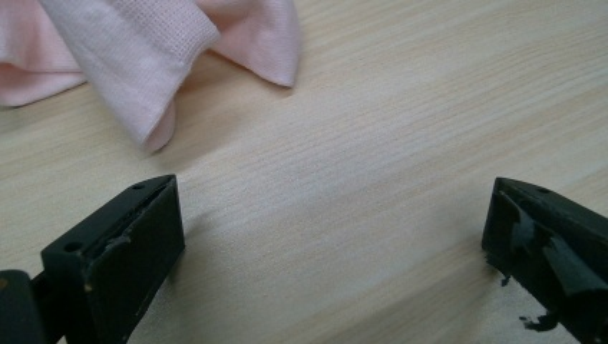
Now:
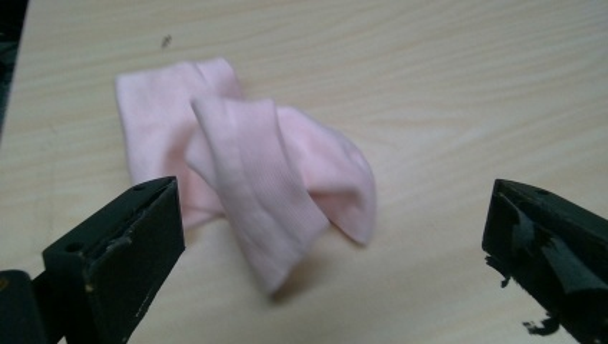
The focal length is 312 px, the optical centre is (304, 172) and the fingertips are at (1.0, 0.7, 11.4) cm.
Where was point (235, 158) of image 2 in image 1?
out of view
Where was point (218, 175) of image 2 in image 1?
out of view
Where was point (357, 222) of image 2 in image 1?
[274, 54]
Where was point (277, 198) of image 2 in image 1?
out of view
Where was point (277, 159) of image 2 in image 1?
out of view
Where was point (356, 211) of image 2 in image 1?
[269, 35]
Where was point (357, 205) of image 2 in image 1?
[269, 25]
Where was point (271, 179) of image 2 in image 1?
out of view
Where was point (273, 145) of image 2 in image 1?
out of view
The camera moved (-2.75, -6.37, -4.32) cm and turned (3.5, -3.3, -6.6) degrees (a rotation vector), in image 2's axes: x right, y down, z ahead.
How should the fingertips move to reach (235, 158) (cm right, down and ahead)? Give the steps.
Match in image 1: out of view, so can't triangulate
Depth by eye ≈ 13.0 cm
Right of the camera = (x - centre x) × depth / focal length = (235 - 304) × 13.0 / 312 = -2.9 cm
Down from the camera = (y - centre y) × depth / focal length = (158 - 172) × 13.0 / 312 = -0.6 cm
From the fingertips = (right, down, depth) - fingertips = (-2.9, -0.6, 13.0) - (1.0, 0.7, 11.4) = (-3.9, -1.3, 1.6) cm
Would closing now pinch that exact spot? no
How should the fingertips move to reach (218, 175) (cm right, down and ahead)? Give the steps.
Match in image 1: out of view, so can't triangulate
Depth by eye ≈ 13.1 cm
Right of the camera = (x - centre x) × depth / focal length = (218 - 304) × 13.1 / 312 = -3.6 cm
Down from the camera = (y - centre y) × depth / focal length = (175 - 172) × 13.1 / 312 = 0.1 cm
From the fingertips = (right, down, depth) - fingertips = (-3.6, 0.1, 13.1) - (1.0, 0.7, 11.4) = (-4.6, -0.6, 1.7) cm
Would closing now pinch that exact spot? no
